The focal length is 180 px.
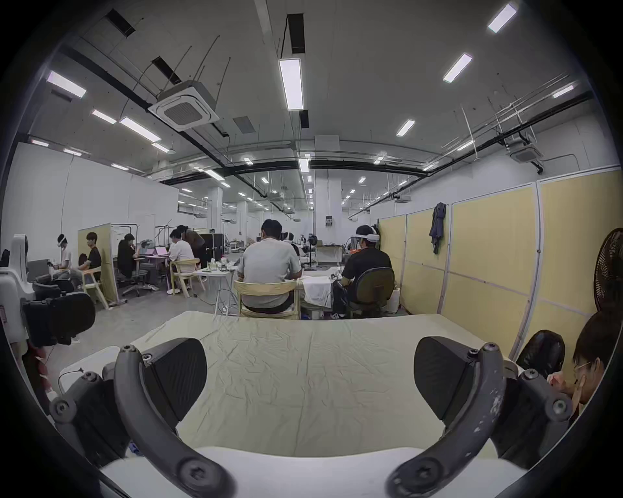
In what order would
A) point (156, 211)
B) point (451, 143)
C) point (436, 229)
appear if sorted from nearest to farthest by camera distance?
1. point (436, 229)
2. point (156, 211)
3. point (451, 143)

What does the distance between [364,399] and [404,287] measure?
7.237 ft

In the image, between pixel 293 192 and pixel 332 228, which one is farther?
pixel 293 192

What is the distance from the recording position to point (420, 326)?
3.273 feet

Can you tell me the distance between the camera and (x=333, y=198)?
6806 millimetres

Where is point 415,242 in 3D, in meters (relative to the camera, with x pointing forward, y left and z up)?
(2.159, -1.348, 0.094)

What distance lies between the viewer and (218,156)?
19.378 ft

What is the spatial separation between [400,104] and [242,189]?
7445mm

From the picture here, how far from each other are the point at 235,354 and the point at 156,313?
231.7 cm

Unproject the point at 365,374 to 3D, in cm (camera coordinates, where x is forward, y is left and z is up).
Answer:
(63.6, -22.6, -52.6)

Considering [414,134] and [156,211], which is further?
[414,134]

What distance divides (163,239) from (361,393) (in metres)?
5.99

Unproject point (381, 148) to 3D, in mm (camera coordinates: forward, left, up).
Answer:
(6689, -2934, 4273)

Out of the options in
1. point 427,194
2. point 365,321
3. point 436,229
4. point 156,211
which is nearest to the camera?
point 365,321

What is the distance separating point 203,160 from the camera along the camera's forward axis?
6102 mm

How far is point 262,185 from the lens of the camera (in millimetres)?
8198

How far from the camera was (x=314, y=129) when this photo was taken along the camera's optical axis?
239.53 inches

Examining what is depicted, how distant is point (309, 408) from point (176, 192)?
25.192 feet

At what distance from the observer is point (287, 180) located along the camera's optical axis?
7.94m

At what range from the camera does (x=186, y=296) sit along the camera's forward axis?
280.4 centimetres

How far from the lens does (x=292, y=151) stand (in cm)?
600.0

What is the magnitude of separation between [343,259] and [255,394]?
6.55 metres

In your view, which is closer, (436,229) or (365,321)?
(365,321)
